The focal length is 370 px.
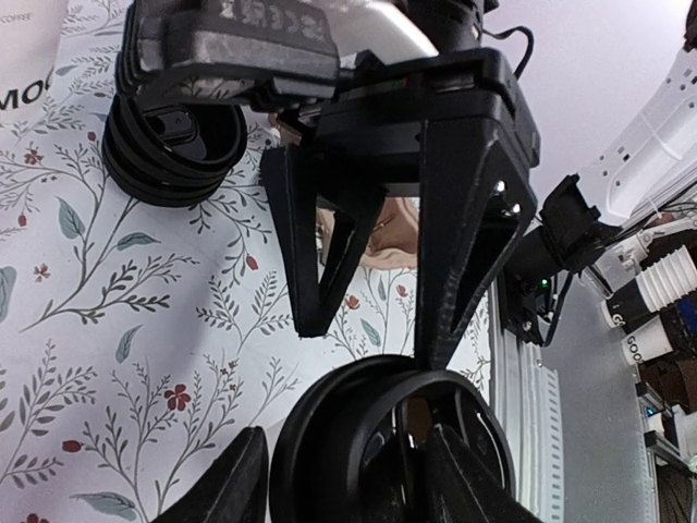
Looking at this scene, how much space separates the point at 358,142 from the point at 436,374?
0.083 metres

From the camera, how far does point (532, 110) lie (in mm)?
505

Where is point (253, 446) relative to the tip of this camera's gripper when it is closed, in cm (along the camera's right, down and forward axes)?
(-2.3, -0.5, -1.3)

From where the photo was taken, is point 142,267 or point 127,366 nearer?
point 127,366

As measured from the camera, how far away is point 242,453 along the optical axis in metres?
0.076

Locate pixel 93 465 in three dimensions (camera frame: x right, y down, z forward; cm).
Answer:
(-11.8, 9.8, 12.7)

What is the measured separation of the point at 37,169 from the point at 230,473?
0.230 m

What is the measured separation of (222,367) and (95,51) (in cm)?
30.2

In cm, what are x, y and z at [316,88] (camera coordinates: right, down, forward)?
(-0.7, -4.2, 8.7)

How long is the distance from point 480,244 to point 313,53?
0.295 ft

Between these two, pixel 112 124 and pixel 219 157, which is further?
pixel 219 157

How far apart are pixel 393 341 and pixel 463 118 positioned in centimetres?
20.6

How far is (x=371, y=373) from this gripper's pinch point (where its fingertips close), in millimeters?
24

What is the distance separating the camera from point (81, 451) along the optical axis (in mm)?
127

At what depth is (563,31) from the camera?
401mm

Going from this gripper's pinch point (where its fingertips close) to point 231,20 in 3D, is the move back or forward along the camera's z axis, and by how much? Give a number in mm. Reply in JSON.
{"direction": "back", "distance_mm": 31}

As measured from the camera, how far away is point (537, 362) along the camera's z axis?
0.376 metres

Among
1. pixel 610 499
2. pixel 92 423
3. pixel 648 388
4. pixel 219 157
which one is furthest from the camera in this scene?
pixel 648 388

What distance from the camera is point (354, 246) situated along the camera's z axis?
0.172 m

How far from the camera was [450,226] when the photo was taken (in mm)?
101

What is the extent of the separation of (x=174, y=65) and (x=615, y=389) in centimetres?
70.4

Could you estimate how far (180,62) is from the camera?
0.060 meters

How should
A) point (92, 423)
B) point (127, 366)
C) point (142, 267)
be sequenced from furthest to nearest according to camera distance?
point (142, 267), point (127, 366), point (92, 423)

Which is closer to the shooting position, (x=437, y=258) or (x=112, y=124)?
(x=437, y=258)

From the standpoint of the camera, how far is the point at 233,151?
0.697 ft

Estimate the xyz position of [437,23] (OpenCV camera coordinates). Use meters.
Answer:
(0.037, -0.093, 0.126)

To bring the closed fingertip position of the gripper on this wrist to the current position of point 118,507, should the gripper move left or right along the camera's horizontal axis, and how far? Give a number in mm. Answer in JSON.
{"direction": "left", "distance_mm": 106}
